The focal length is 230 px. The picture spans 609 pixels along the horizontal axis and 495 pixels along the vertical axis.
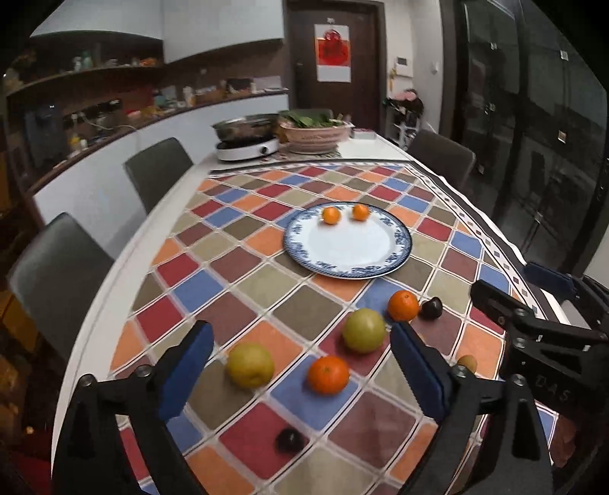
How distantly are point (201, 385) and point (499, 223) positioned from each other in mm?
1746

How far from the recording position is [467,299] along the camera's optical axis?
280 mm

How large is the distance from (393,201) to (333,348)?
0.382 meters

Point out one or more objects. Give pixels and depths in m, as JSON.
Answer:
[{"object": "blue-rimmed plate", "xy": [396, 263], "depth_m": 0.325}]

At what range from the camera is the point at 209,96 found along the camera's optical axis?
1.543 metres

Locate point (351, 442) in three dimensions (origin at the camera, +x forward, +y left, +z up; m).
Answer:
(0.167, -0.047, -0.172)

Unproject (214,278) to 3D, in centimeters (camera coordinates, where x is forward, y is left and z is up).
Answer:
(34.2, 13.3, -3.0)

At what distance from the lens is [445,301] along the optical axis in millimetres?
282

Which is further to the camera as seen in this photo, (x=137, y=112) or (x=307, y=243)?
(x=137, y=112)

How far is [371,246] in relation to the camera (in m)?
0.375

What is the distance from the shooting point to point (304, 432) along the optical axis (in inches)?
7.05

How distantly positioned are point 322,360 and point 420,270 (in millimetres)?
220

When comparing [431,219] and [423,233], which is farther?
[431,219]

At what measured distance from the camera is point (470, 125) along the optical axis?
4.062 feet

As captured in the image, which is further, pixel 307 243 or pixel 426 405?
pixel 307 243

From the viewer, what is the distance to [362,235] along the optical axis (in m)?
0.399

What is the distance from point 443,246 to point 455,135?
1748mm

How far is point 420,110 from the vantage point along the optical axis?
1.606 m
